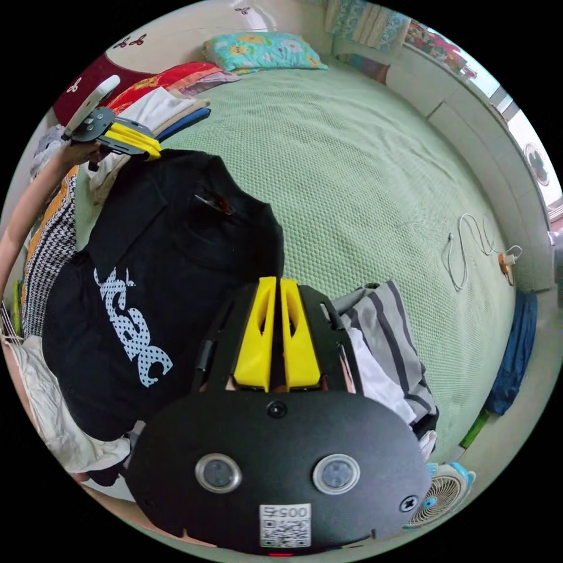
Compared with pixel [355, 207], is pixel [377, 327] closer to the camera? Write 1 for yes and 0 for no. 1
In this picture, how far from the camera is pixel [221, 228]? about 20.6 centimetres
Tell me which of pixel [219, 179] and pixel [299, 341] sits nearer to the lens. pixel [299, 341]
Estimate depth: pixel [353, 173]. about 24.0 centimetres
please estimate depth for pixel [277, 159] about 22.7 centimetres
